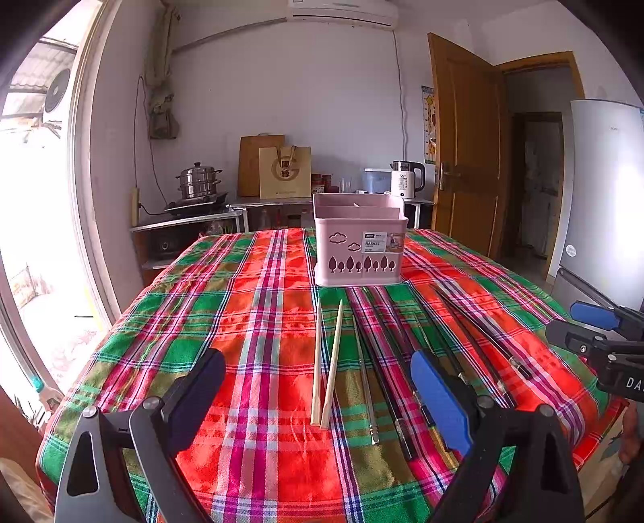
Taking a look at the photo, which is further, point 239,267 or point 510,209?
point 510,209

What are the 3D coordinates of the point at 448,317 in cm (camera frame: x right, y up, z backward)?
(17.8, -4.9, -30.6)

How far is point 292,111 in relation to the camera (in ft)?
4.681

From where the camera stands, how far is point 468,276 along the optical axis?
0.412m

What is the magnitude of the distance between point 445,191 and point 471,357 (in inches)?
56.21

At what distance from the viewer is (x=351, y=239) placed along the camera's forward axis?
0.371 m

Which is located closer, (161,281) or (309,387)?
(309,387)

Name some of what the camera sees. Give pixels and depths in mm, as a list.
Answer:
- pink plastic basket (358,241): 372 mm
- plaid tablecloth (258,306): 335 mm

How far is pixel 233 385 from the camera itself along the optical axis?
0.209m

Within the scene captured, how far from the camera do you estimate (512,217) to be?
243.3 cm

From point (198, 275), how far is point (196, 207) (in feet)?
3.200

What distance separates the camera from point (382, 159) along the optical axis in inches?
64.24

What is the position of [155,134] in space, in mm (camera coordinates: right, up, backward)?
(-1146, 1028, -1213)

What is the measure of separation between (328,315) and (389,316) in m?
0.080

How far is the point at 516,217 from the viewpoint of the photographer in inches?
96.66

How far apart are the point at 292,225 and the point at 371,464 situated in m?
1.597

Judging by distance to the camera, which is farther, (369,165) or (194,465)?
(369,165)

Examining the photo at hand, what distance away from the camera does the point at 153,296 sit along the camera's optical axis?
358 millimetres
